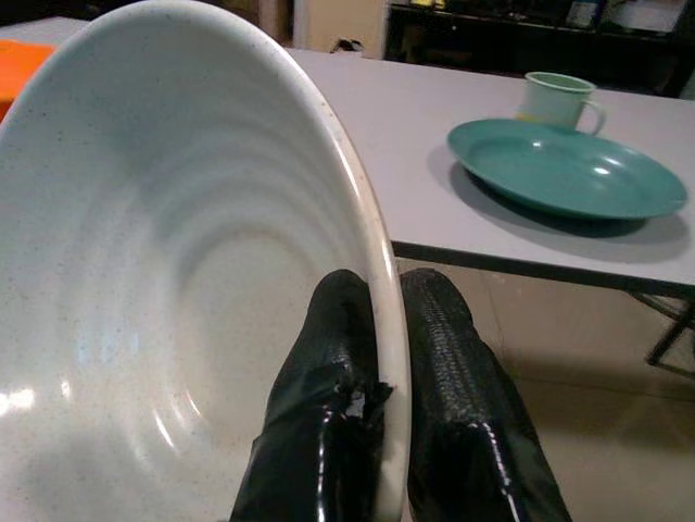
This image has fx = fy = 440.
| camera range to point (60, 384) | 142 millimeters |
| distance camera to point (116, 290) | 147 millimeters |
| real distance point (118, 477) to point (675, 266) | 392 millimeters |
